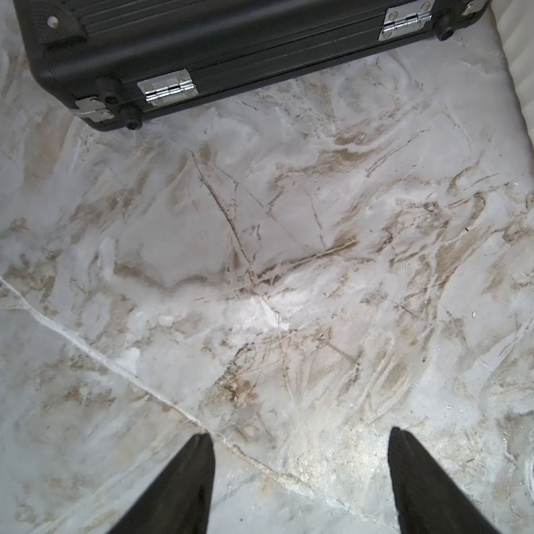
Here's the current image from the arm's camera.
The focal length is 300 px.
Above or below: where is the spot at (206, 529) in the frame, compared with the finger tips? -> Below
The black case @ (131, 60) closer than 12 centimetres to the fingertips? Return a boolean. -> False
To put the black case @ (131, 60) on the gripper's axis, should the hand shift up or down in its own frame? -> Up
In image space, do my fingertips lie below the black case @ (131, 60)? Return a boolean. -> True
